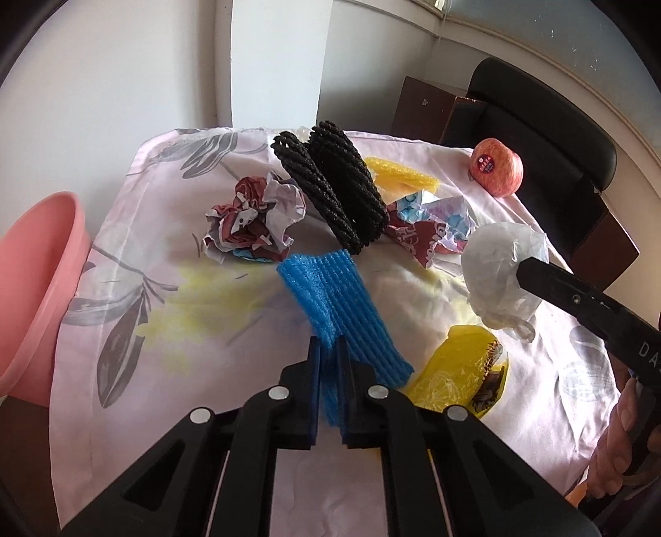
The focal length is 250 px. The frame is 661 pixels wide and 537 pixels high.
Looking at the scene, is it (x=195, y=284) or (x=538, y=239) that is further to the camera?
(x=195, y=284)

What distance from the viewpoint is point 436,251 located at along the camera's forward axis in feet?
0.656

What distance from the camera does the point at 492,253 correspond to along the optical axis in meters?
0.115

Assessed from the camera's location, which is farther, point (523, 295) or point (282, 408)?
point (523, 295)

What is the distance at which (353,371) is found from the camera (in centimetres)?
9.2

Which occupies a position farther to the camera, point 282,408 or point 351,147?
point 351,147

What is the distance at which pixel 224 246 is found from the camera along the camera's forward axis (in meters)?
0.156

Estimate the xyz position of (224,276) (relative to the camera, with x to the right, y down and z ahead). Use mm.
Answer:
(-69, -2, 160)

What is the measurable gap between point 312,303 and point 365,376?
4.6 centimetres

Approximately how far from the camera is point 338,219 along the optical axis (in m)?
0.155

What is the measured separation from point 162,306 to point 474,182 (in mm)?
367

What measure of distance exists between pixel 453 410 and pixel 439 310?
111 mm

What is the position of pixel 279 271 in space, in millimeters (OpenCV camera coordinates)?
(-24, -5, 123)

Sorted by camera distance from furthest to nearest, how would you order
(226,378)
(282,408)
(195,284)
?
(195,284)
(226,378)
(282,408)

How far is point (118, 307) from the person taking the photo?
5.08 inches

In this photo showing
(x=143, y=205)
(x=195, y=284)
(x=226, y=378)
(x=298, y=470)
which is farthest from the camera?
(x=143, y=205)

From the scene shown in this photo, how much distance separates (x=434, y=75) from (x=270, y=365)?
5.609 feet

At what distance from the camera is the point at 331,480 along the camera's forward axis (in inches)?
3.81

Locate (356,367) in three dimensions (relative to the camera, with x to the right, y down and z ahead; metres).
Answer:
(0.011, 0.034, 0.095)

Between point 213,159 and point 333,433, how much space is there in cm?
27.4

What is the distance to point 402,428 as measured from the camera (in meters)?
0.061

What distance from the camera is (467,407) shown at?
0.365ft

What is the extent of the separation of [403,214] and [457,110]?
0.698 metres
